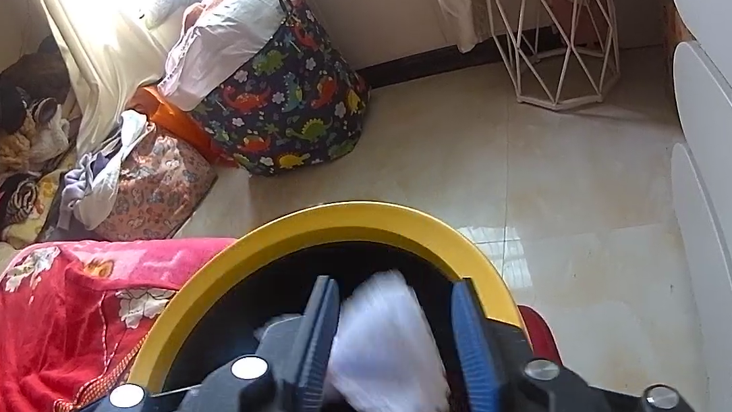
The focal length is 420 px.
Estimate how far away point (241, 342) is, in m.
0.292
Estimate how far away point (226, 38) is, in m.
1.003
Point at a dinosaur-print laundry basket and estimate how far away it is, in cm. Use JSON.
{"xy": [291, 108], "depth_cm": 116.5}
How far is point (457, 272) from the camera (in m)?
0.216
